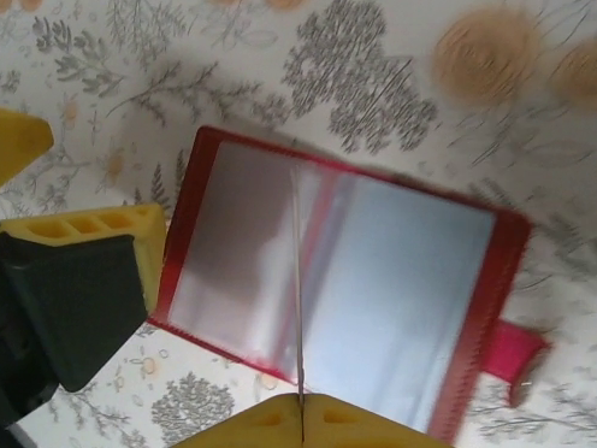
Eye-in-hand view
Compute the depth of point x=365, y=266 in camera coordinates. about 20.3 centimeters
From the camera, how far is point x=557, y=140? about 17.6 centimeters
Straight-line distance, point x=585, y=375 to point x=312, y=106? about 15.8 centimeters
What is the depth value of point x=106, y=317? about 15.1 centimeters
